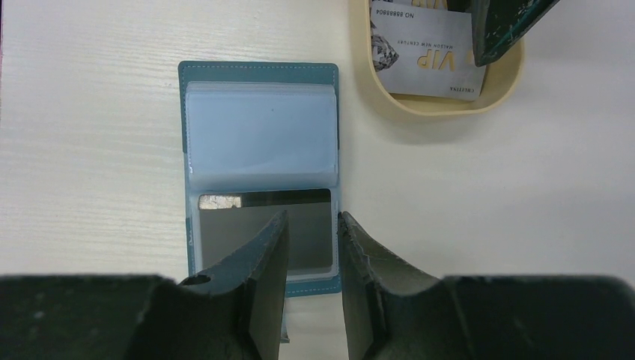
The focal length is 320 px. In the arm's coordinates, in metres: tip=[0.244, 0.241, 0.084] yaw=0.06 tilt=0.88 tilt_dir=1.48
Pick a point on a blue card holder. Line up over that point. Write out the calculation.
Blue card holder: pixel (260, 114)
Where the gripper would land: (296, 204)
Offset right in the image ~ -0.023 m
Offset up in the image ~ 0.058 m
Image right, in the arm's axes = (cos(yaw), sin(yaw)) = (cos(0.06), sin(0.06)) = (0.998, 0.060)
Image up, in the arm's axes = (-sin(yaw), cos(yaw)) = (-0.060, 0.998)
Move = offset right * image right + offset up * image up = -0.023 * (0.998, 0.060) + 0.058 * (-0.060, 0.998) = (-0.026, 0.057) m
Target = tip + move = (0.244, 0.241) + (-0.026, 0.057) = (0.218, 0.298) m
Length of the move = sqrt((-0.026)**2 + 0.057**2) = 0.063 m
Lined up to begin with (within 0.02 m)? 0.063 >= 0.02, so no
